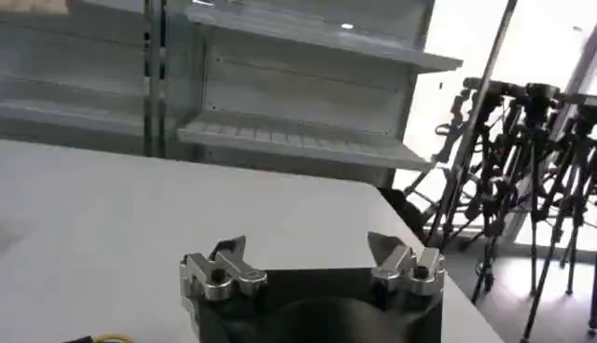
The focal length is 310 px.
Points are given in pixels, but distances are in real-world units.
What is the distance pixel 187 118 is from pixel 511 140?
48.06 inches

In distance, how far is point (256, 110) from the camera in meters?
1.375

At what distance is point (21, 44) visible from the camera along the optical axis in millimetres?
1191

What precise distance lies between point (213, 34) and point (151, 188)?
1.005m

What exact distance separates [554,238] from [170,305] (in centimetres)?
163.2

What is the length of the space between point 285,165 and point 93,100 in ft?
2.658

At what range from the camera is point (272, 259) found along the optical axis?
35.8cm

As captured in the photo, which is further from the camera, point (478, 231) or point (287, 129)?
point (478, 231)

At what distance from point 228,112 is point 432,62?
839 millimetres

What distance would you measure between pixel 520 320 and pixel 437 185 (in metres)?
0.688

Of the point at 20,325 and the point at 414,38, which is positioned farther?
the point at 414,38

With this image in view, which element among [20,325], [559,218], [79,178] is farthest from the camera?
[559,218]

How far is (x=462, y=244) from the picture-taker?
1.866 metres

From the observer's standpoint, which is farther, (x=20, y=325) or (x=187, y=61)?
(x=187, y=61)

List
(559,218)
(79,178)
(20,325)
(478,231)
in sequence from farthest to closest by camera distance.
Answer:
(478,231)
(559,218)
(79,178)
(20,325)

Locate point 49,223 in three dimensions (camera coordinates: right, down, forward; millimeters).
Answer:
(-281, 51, 341)

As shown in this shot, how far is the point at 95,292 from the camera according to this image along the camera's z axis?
0.268 m

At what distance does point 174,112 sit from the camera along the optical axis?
96.2cm

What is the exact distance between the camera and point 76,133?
1.298 meters

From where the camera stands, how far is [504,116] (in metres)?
1.281

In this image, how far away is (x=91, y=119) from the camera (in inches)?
37.93

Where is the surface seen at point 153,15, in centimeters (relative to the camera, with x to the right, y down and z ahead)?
(-38.4, -41.8, 79.0)

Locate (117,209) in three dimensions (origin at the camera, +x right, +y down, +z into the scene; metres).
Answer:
(-0.236, 0.040, 0.391)
